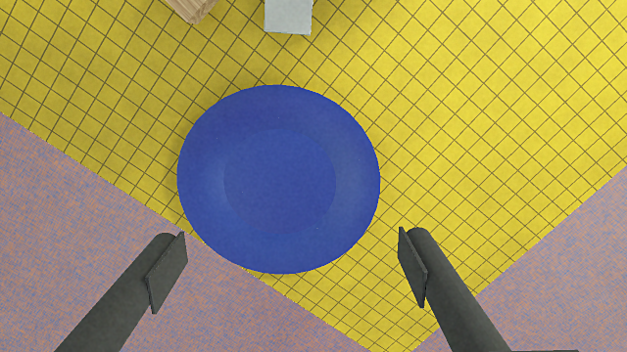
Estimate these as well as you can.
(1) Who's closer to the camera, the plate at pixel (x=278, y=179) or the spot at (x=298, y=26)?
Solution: the spot at (x=298, y=26)
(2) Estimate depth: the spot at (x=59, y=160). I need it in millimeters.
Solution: approximately 1039mm
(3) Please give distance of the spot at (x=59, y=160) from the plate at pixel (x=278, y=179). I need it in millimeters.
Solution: approximately 964mm
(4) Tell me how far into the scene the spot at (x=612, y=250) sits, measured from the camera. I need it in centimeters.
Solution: approximately 115cm
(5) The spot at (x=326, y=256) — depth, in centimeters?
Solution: approximately 40cm
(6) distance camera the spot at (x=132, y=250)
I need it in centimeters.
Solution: approximately 114cm
